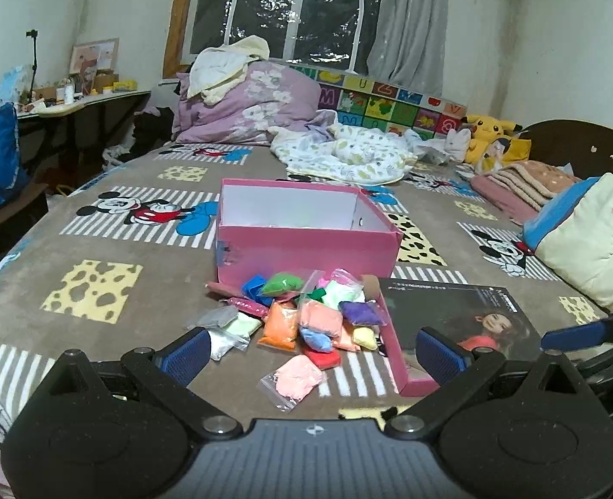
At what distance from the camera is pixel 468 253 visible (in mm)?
723

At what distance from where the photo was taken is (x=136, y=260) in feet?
1.605

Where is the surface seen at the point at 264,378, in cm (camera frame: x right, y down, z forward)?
(-4.7, 14.4, 33.6)

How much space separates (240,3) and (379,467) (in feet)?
7.086

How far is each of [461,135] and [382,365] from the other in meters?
1.902

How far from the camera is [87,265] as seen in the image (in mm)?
450

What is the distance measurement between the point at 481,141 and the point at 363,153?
1.129m

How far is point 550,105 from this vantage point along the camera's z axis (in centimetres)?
136.7

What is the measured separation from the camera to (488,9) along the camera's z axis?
150.0 cm

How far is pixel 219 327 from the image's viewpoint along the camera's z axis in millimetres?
368

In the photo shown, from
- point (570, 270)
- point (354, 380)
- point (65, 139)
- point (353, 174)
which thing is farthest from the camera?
point (65, 139)

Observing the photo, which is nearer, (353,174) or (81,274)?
(81,274)

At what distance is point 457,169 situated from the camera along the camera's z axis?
66.07 inches

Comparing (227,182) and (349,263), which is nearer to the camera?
(349,263)

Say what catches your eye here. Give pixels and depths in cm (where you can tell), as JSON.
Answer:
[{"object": "cream pillow", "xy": [603, 246]}, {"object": "bed", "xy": [103, 319], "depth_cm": 36.2}, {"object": "clay bags", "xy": [312, 319], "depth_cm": 38.8}]

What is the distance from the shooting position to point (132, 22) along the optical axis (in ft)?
4.783

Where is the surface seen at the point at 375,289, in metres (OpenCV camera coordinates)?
(0.103, 0.060, 0.466)

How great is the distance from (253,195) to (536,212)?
1.051 m
